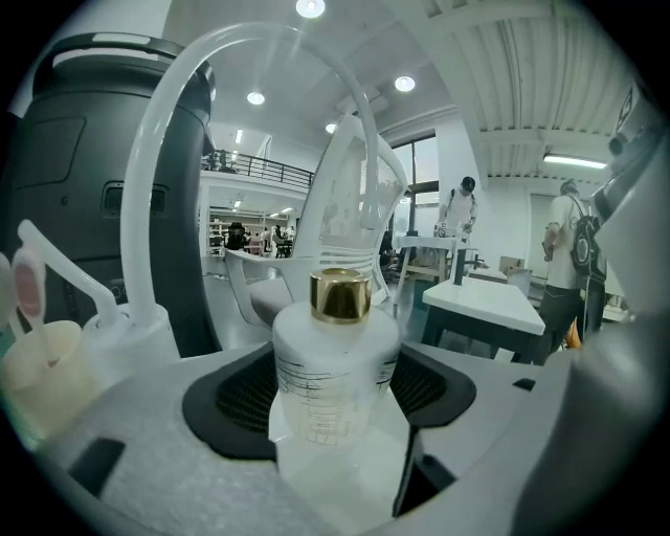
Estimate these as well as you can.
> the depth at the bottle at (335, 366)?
6.6 cm
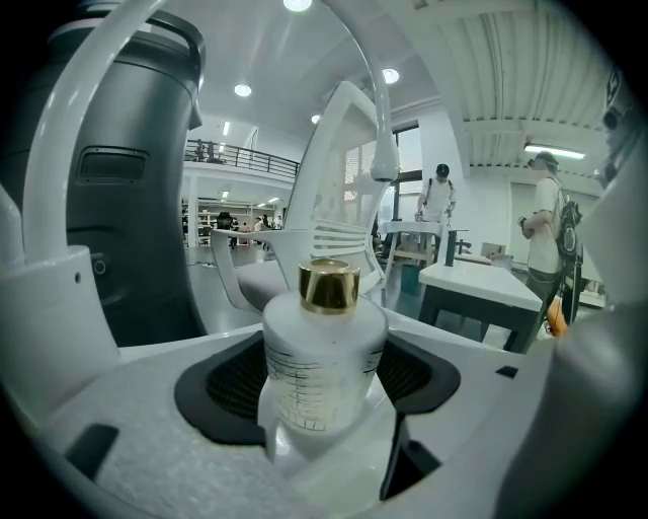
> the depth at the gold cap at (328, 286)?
7.9 cm
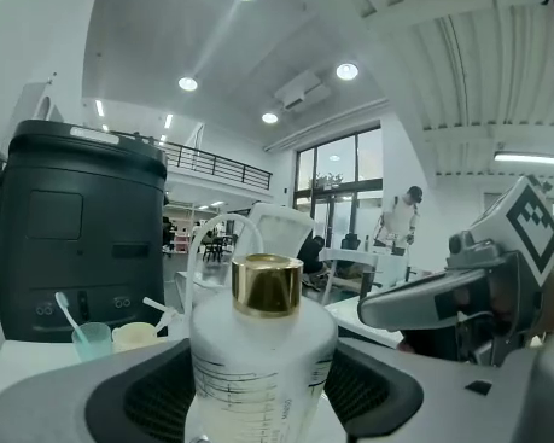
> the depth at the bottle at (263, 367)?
5.9 cm
